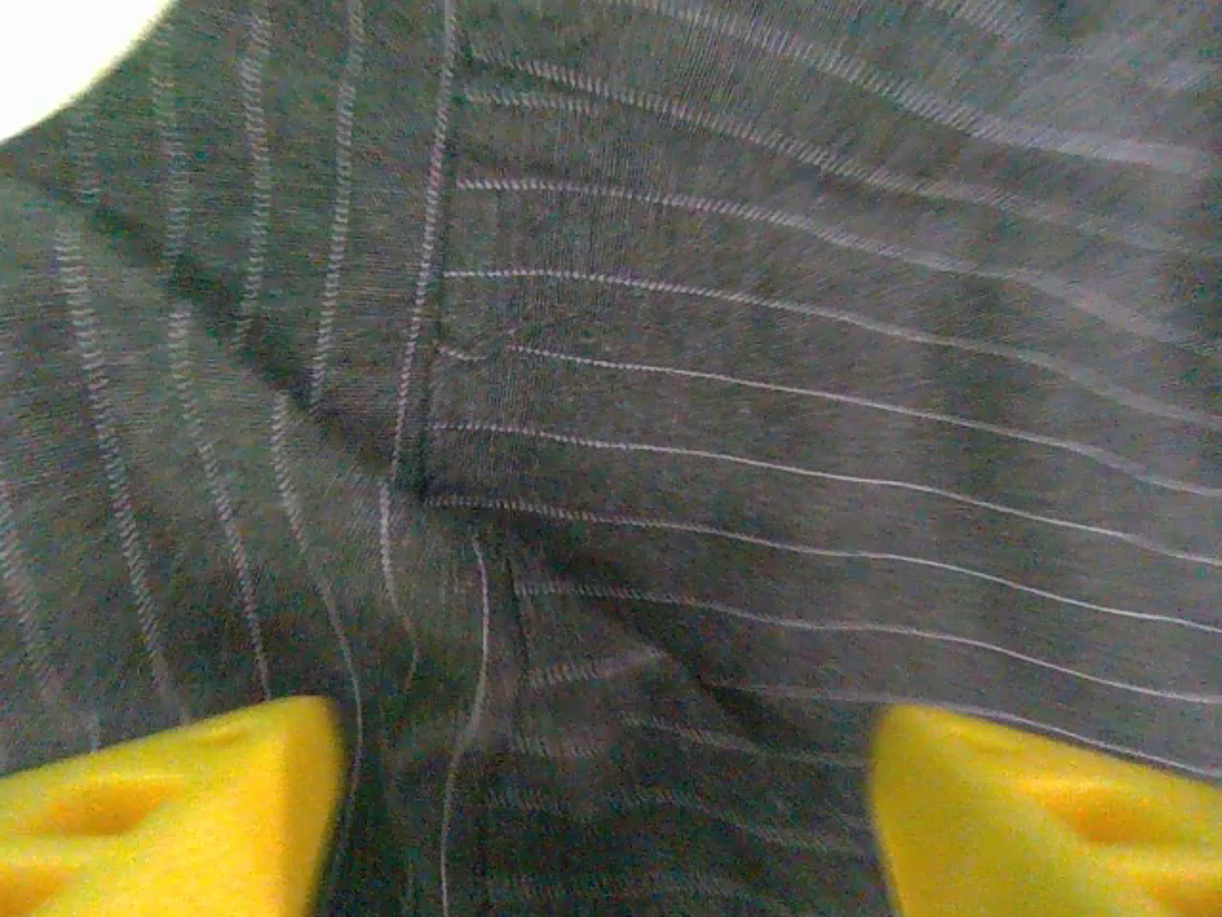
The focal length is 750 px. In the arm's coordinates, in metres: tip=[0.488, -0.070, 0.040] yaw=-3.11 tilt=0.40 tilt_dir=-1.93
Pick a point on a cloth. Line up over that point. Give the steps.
Cloth: pixel (764, 383)
Going straight down, the gripper lands at: (579, 668)
Error right in the picture ≈ 0.029 m
Error up in the picture ≈ 0.045 m
Picture right, in the arm's axes = (cos(yaw), sin(yaw)) = (cos(-3.11), sin(-3.11)) = (-1.000, -0.032)
Picture up, in the arm's axes = (-sin(yaw), cos(yaw)) = (0.032, -1.000)
Move = error right × picture right + error up × picture up = 0.029 × (-1.000, -0.032) + 0.045 × (0.032, -1.000) = (-0.028, -0.046) m
Goal = tip + move = (0.488, -0.070) + (-0.028, -0.046) = (0.460, -0.116) m
Distance to move = √((-0.028)² + (-0.046)²) = 0.054 m
Lined up before moving (within 0.02 m)? 0.054 ≥ 0.02, so no
